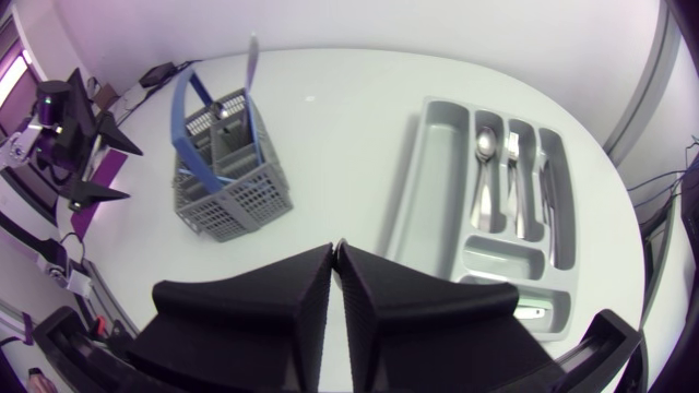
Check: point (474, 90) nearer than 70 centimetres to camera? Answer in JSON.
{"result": true}
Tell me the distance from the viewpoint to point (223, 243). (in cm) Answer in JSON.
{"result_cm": 37.2}
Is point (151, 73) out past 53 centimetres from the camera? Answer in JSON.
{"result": true}
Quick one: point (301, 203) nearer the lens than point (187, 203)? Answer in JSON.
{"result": false}
